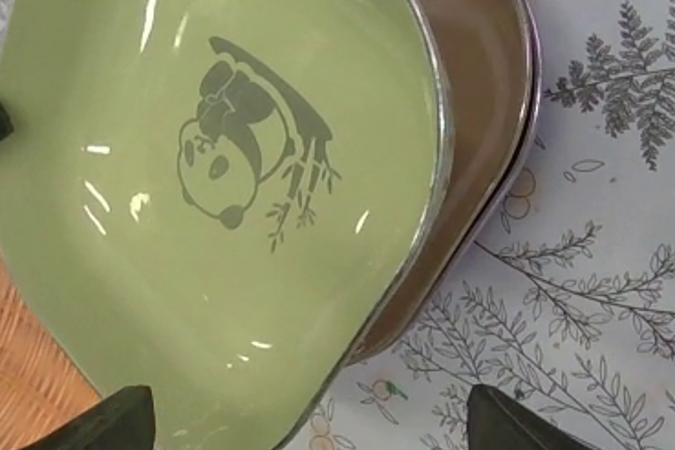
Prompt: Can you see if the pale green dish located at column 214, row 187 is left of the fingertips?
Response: yes

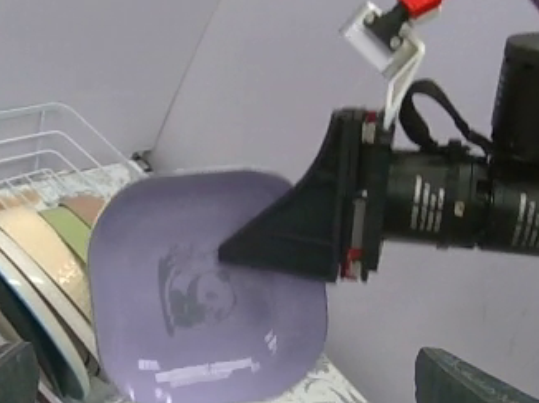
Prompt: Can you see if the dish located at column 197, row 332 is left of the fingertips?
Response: yes

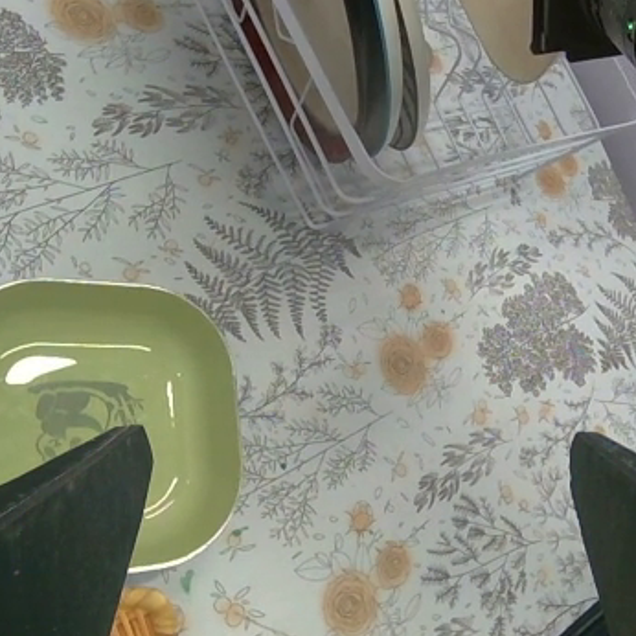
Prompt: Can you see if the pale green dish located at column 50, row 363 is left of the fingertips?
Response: yes

